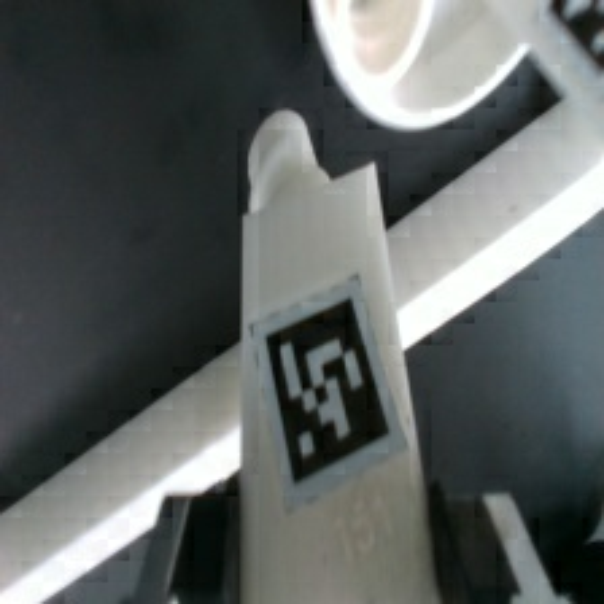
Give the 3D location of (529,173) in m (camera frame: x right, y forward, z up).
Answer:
(0.108, 0.206, 0.033)

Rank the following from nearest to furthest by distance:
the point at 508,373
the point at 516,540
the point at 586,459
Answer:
the point at 516,540 → the point at 508,373 → the point at 586,459

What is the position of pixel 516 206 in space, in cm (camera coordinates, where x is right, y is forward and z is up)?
(10.0, 20.3, 2.4)

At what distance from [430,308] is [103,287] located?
15.6cm

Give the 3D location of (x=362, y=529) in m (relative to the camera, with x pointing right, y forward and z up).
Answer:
(0.010, 0.072, -0.022)

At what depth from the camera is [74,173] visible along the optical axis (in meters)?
0.172

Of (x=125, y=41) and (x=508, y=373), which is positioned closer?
(x=125, y=41)

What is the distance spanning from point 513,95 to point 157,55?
16.2cm

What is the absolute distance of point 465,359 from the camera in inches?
11.65

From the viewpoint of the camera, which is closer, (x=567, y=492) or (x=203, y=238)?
(x=203, y=238)

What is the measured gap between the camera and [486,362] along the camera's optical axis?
30.4cm

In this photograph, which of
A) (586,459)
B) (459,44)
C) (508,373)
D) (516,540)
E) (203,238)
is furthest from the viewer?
(586,459)

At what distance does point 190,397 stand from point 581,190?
204 mm

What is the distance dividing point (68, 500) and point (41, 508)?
0.019 metres

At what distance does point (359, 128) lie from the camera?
194mm

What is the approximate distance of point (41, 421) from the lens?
22.7 centimetres

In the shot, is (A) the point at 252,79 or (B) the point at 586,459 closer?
(A) the point at 252,79

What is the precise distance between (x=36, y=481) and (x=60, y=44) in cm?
16.3

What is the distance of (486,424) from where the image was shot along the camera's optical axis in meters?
0.344

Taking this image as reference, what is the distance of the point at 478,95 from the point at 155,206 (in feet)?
0.445

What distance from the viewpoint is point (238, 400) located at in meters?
0.225

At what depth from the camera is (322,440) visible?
7.6cm

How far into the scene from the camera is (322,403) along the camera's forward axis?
7.9 cm
